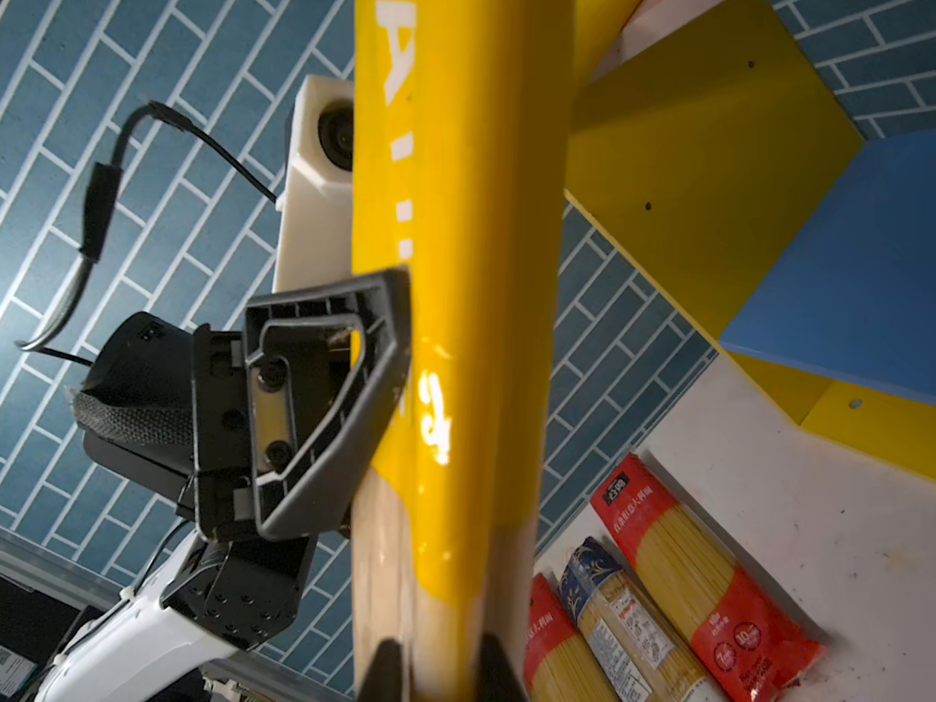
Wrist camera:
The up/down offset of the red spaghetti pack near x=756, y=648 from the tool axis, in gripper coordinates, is 27 centimeters down.
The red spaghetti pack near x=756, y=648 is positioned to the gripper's right.
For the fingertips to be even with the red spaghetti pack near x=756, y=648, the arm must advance 20 centimeters.
